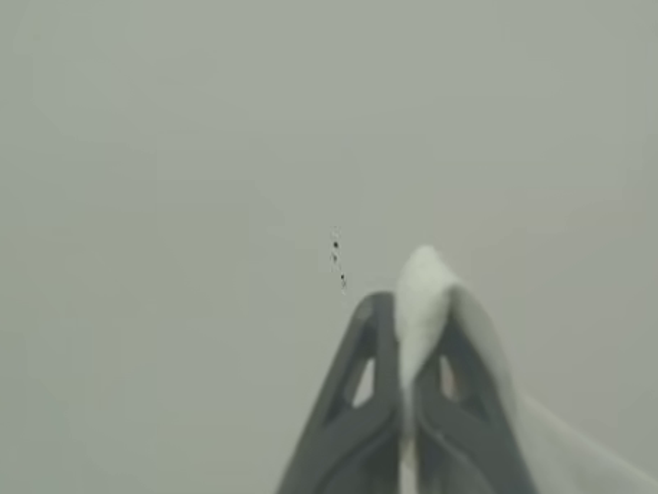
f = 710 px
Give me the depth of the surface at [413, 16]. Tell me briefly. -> Approximately 58.1cm.
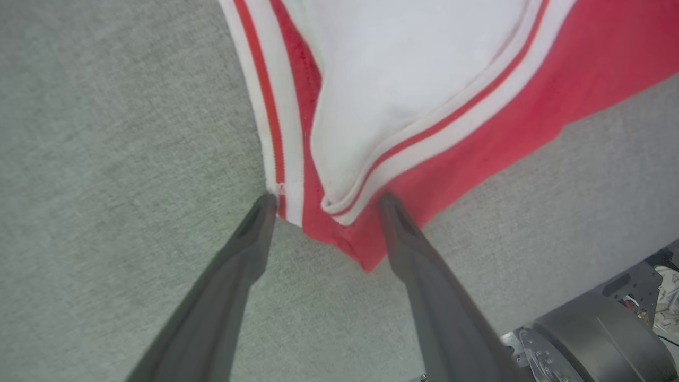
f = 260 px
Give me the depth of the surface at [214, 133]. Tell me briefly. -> Approximately 9.5cm.
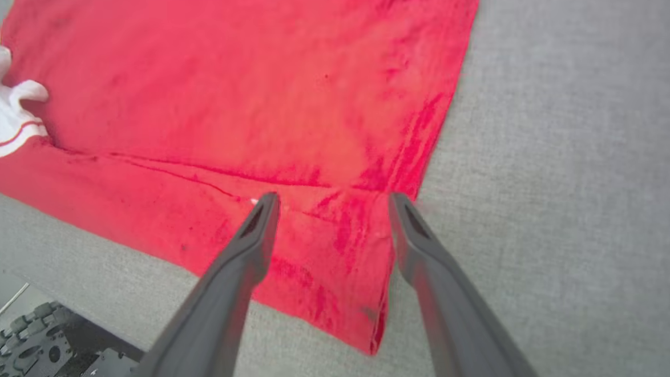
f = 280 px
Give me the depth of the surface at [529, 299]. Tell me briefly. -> Approximately 14.2cm.
